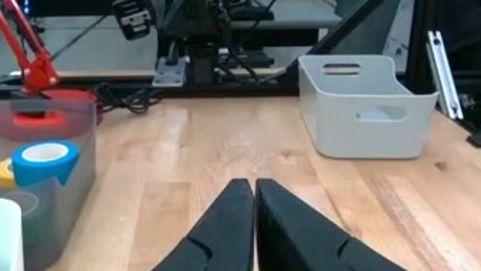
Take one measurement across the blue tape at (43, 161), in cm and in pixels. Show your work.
Actual size ~ 5.7 cm
Edges: (12, 164), (75, 162)
Apparent size = sqrt((75 - 12)**2 + (164 - 162)**2) = 63 px
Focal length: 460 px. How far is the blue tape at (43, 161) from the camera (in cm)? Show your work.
Distance = focal length * actual size / apparent size = 460 * 5.7 / 63 = 41.6 cm
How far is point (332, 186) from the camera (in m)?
0.482
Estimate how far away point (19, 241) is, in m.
0.291
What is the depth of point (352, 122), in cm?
52.0
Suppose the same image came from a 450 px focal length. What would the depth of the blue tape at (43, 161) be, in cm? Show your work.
Distance = focal length * actual size / apparent size = 450 * 5.7 / 63 = 40.7 cm
